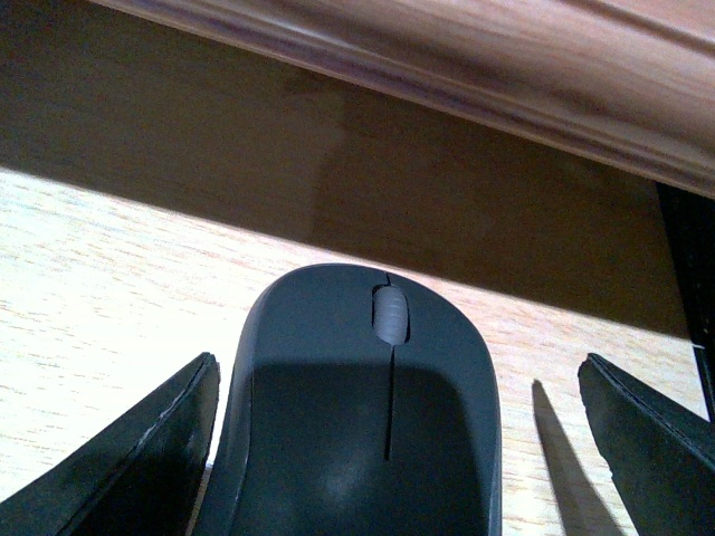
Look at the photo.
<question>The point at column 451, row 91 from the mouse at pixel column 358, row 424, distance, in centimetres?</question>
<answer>6.4 centimetres or so.</answer>
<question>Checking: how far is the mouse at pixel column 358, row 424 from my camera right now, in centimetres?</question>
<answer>Close to 8.3 centimetres.</answer>
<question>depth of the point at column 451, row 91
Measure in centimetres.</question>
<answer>Its depth is about 8.0 centimetres.</answer>
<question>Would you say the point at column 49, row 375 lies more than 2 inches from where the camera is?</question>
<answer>yes</answer>
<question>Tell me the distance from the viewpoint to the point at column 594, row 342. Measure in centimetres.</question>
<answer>Looks like 14.1 centimetres.</answer>
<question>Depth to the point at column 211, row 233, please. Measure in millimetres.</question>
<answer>127 millimetres or so.</answer>
